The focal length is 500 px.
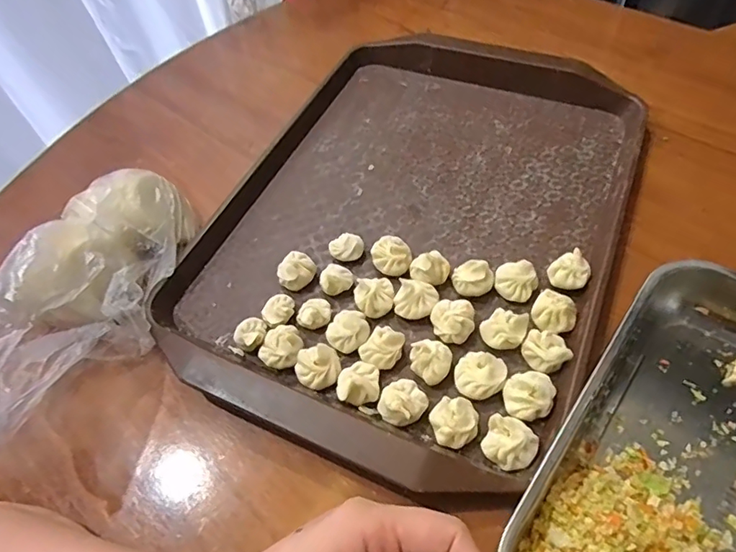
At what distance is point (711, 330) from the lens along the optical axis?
0.34m

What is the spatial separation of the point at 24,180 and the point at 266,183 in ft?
0.81

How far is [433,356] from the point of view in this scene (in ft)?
1.06

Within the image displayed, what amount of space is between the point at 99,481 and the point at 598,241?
0.39 m

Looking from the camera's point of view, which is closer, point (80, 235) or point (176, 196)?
point (80, 235)

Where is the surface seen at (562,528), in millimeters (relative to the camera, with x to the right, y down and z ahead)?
(101, 132, 261)

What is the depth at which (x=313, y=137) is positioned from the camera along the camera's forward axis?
0.48 metres

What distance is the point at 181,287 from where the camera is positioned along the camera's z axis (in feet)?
1.28

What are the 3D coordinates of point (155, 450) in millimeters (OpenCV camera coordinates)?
(-140, 115, 330)

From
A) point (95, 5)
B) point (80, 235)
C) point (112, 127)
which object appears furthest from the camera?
point (95, 5)

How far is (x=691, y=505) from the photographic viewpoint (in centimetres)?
28.2

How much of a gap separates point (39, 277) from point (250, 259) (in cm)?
14.4

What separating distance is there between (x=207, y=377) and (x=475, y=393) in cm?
17.1

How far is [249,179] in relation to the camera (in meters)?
0.44

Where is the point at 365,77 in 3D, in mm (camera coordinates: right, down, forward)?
(-3, -212, 535)

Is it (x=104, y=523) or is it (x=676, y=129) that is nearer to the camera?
(x=104, y=523)

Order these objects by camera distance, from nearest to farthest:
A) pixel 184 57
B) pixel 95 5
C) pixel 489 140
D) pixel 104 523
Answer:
1. pixel 104 523
2. pixel 489 140
3. pixel 184 57
4. pixel 95 5

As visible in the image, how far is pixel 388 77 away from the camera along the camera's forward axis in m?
0.53

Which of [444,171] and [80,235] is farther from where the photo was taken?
[444,171]

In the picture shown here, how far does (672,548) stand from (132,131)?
1.827 feet

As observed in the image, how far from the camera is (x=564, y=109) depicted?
19.19 inches

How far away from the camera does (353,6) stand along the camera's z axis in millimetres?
629

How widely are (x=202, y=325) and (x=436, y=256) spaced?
0.592 feet
